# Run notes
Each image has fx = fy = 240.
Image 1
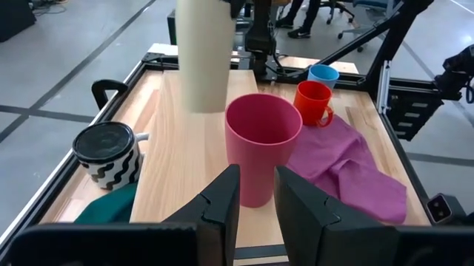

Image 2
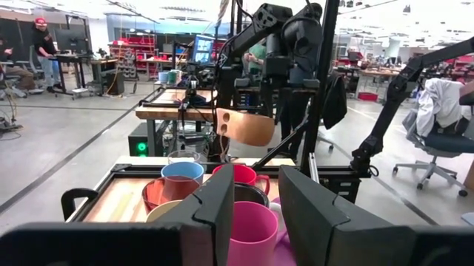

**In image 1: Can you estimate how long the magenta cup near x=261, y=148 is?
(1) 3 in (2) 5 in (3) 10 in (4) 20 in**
(2)

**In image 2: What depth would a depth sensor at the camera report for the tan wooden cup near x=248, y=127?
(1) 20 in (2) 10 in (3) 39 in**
(1)

